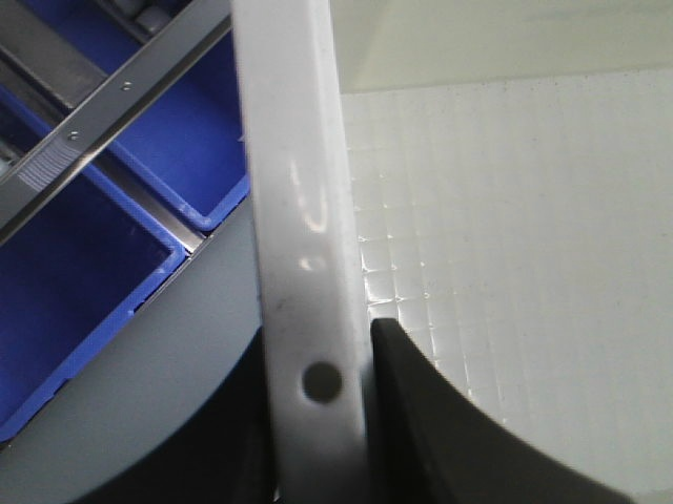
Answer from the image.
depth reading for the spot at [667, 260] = 13 inches
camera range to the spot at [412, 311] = 12 inches
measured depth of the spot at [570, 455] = 12 inches
